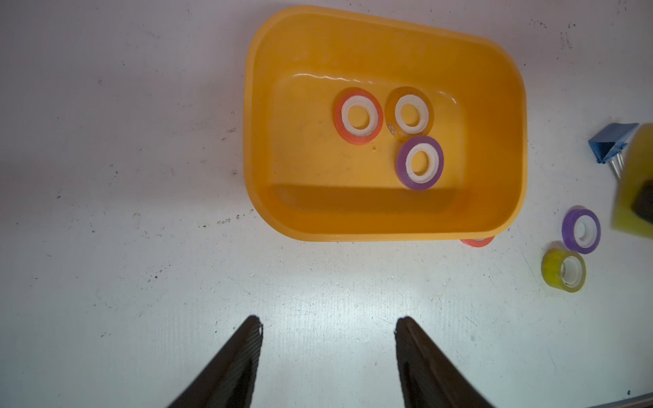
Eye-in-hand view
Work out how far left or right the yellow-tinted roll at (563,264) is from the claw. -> Seen from the wrist camera, the yellow-tinted roll at (563,264) is offset from the fingertips by 28.8 centimeters right.
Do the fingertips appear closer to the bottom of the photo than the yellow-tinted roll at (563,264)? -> Yes.
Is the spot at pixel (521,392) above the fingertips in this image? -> No.
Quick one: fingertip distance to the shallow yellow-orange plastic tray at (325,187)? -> The distance separating the shallow yellow-orange plastic tray at (325,187) from the fingertips is 15.5 centimeters.
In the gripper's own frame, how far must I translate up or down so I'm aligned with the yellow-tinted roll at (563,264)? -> For the arm to point straight at the yellow-tinted roll at (563,264), its up/down shift in the tool frame is 10.2 centimeters down.
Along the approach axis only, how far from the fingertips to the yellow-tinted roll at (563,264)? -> In the gripper's forward direction, the gap from the tips to the yellow-tinted roll at (563,264) measures 15.3 centimeters.
